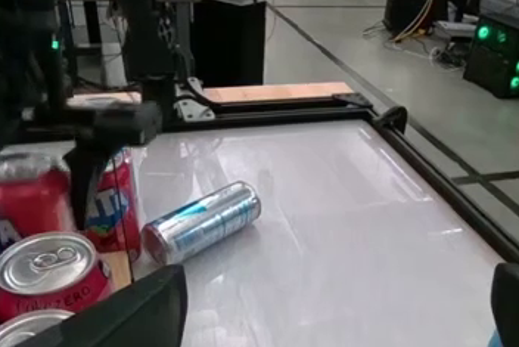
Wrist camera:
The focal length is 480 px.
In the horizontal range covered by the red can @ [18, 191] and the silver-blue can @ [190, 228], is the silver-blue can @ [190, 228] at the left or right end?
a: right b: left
a
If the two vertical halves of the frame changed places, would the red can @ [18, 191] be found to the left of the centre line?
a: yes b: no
b
